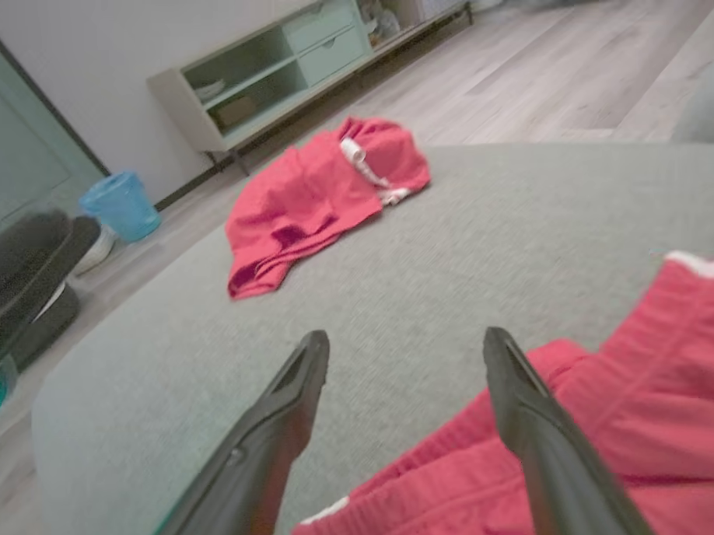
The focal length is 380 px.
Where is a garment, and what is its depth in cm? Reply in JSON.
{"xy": [308, 199], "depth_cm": 34.1}
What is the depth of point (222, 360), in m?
0.263
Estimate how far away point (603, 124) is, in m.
1.050
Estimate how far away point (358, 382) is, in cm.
20.0
